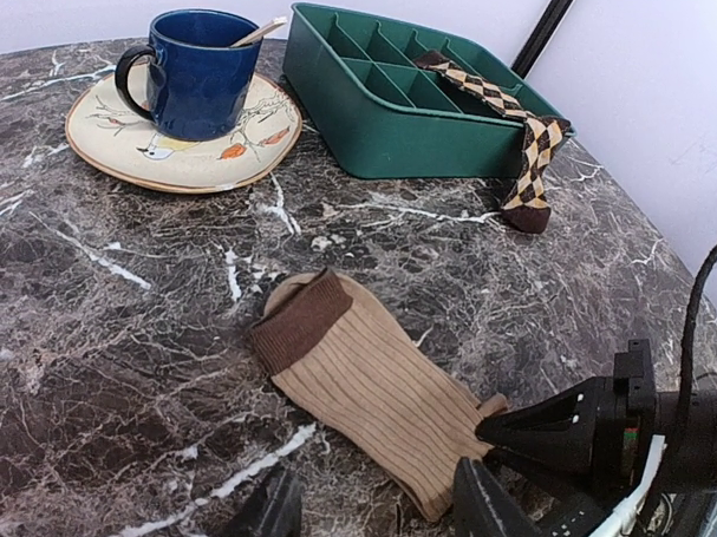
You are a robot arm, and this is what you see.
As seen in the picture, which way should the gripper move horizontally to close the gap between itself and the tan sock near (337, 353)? left
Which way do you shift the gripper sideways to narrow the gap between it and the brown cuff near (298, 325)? left
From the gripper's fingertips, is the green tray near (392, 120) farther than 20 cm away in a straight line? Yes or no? yes
